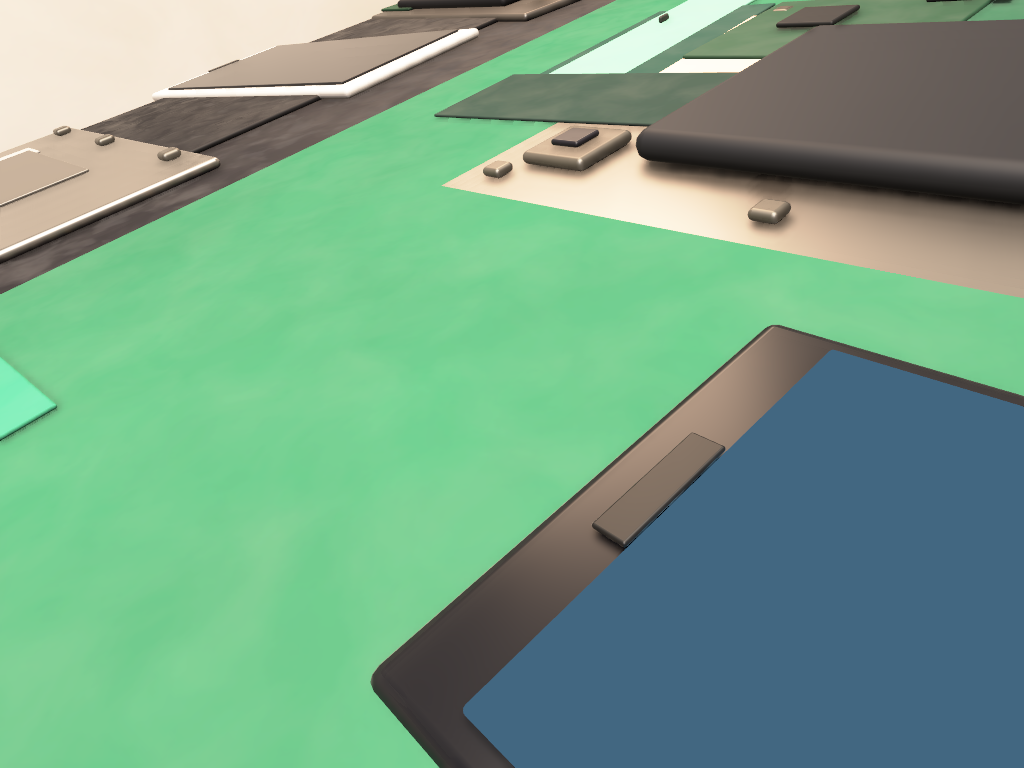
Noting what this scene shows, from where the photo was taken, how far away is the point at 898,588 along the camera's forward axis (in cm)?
15.6

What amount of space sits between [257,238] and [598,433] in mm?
298

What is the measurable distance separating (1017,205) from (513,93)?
388mm

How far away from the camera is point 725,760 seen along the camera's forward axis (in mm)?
136

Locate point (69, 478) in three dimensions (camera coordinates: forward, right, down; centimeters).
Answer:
(27.0, -16.8, 3.6)

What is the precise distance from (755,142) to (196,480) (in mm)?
293

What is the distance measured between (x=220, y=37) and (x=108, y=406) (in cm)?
145.8

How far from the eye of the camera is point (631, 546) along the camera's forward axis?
0.594ft

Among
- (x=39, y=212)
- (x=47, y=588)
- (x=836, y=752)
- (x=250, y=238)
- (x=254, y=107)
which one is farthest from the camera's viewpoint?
(x=254, y=107)

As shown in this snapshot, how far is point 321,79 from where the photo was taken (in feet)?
2.54

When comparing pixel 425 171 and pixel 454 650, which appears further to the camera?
pixel 425 171

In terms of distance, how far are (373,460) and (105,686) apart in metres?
0.10

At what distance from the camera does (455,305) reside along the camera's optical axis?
31.5 centimetres

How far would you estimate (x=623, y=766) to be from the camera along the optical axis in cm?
13.9

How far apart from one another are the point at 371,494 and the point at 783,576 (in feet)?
0.41

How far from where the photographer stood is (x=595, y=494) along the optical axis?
20.2cm

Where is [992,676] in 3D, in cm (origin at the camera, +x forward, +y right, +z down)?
(13.8, 9.3, 5.7)

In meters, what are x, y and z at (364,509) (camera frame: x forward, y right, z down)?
(0.222, -0.046, 0.039)

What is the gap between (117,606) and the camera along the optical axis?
0.21 meters

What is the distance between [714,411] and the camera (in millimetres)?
219

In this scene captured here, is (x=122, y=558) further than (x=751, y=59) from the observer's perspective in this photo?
No

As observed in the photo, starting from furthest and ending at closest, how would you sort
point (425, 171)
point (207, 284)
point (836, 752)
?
1. point (425, 171)
2. point (207, 284)
3. point (836, 752)

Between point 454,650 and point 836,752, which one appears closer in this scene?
point 836,752
